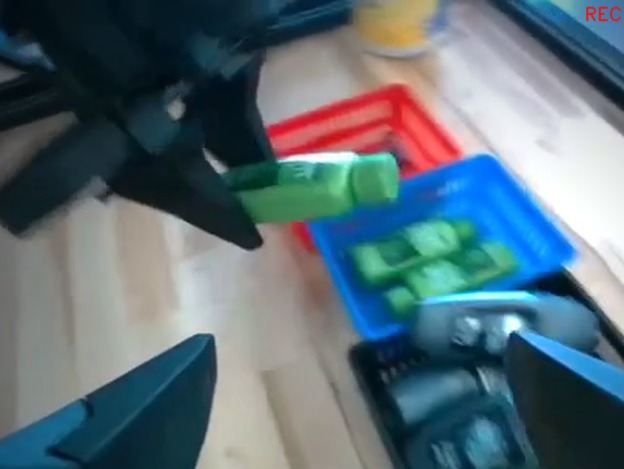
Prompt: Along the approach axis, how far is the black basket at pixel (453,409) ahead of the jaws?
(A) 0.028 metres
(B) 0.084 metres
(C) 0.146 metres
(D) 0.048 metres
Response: C

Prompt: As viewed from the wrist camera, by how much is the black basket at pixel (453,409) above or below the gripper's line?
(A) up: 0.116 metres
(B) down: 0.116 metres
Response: B

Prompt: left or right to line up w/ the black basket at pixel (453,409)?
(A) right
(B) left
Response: A

